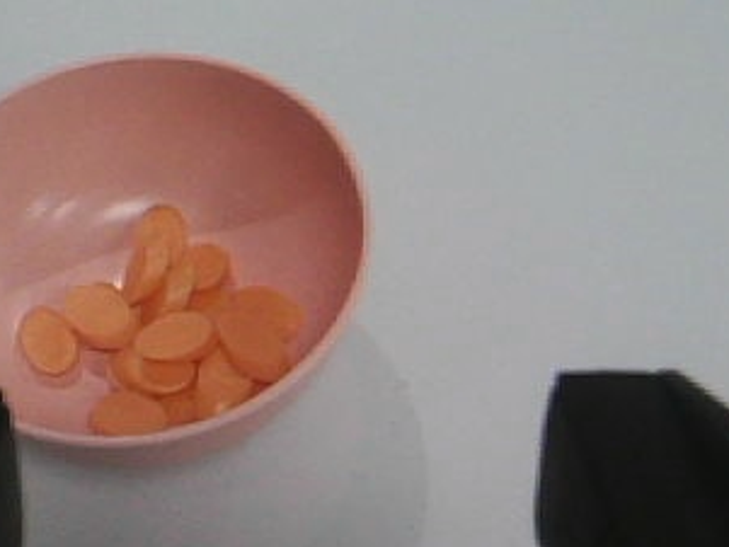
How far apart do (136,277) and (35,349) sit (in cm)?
3.8

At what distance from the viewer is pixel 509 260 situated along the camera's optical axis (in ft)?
1.316

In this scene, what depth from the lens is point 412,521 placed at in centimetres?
35.0

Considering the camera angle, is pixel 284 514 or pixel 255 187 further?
pixel 255 187

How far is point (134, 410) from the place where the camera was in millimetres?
346

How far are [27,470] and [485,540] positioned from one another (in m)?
0.132

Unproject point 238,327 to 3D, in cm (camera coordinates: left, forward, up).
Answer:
(3.8, 35.7, -1.6)

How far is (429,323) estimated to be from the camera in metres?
0.386

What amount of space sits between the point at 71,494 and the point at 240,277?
0.084 meters

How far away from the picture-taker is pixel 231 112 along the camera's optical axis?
374 millimetres

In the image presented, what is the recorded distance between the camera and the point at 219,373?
34.9cm

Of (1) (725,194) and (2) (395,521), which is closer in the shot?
(2) (395,521)

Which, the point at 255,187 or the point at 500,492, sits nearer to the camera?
the point at 500,492

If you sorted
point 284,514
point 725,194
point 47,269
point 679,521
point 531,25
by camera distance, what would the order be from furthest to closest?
point 531,25 > point 725,194 > point 47,269 > point 284,514 > point 679,521

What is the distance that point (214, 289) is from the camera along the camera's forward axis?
372mm

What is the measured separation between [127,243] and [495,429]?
0.425ft

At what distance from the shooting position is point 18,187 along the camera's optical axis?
36.7cm

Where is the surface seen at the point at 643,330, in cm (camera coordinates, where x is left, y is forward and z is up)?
(-8.7, 38.9, -1.7)

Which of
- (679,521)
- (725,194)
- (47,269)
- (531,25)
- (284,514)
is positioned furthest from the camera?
(531,25)

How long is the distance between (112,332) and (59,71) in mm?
82

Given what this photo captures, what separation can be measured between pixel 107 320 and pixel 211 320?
32 mm

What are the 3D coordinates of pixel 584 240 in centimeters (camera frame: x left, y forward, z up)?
(-7.3, 40.7, 1.1)

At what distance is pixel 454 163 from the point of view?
1.388 ft
